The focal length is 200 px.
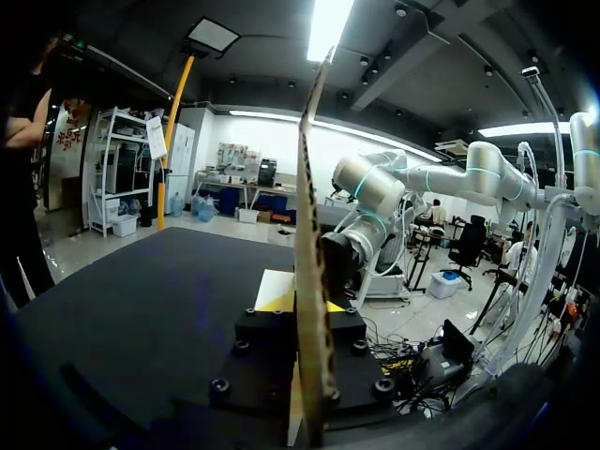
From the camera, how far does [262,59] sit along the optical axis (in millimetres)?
2903

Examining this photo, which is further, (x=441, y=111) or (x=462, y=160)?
(x=462, y=160)

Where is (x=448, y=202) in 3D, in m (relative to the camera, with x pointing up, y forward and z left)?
(0.516, 4.773, -4.441)

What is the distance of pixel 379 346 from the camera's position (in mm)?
1131

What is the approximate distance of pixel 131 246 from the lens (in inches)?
18.14

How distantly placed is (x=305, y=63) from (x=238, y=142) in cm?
262.4

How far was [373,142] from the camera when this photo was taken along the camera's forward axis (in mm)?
4803

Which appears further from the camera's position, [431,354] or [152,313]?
[431,354]

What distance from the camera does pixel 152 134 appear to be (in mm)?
762

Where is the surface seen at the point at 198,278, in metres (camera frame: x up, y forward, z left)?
(-0.141, 0.413, 0.247)

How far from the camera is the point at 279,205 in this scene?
4.535m

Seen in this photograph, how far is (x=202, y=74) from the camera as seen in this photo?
3.402m

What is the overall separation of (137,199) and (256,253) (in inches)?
131.94

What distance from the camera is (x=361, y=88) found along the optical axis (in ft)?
10.834

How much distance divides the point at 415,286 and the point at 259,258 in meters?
2.154

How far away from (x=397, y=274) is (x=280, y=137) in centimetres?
422.5

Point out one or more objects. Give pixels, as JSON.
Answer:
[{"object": "brown panel", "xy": [311, 235]}]

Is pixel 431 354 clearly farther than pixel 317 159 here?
No
